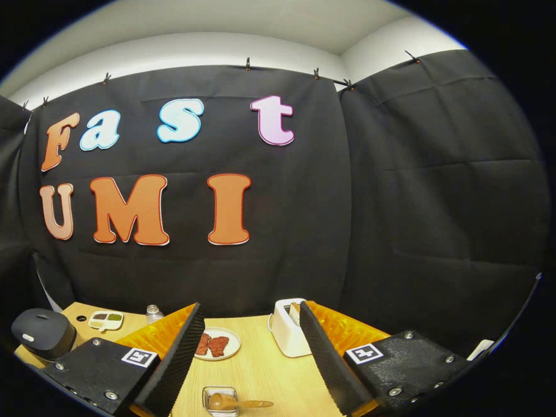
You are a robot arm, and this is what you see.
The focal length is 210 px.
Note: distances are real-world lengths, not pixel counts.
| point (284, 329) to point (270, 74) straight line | 118cm |
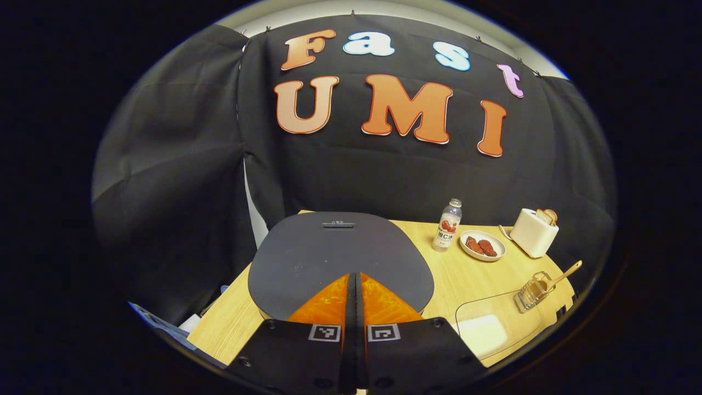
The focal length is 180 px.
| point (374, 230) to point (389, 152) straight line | 49cm |
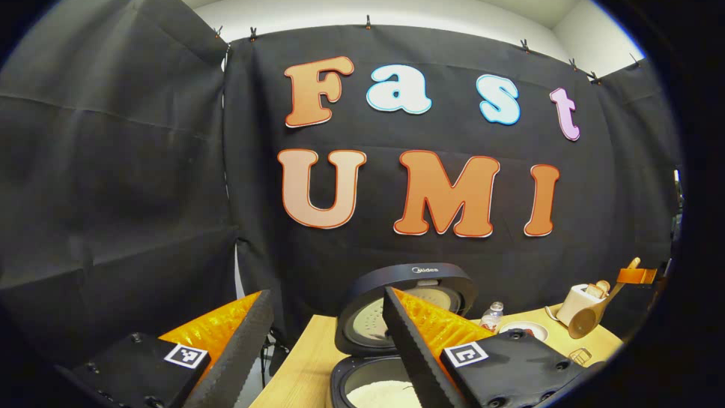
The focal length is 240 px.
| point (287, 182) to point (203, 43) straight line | 79cm |
